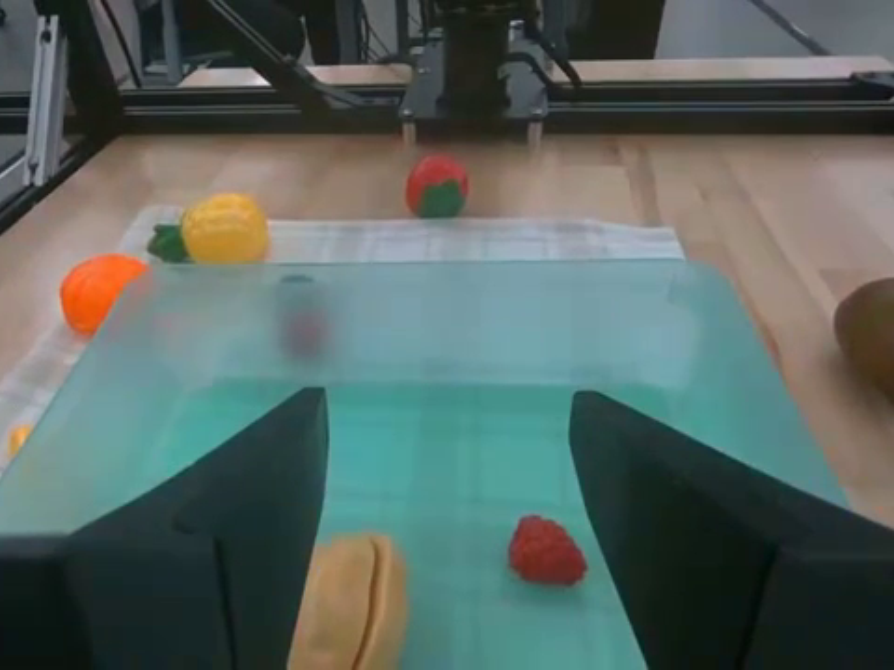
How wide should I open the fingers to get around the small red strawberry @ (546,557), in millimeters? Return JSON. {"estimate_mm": 27}
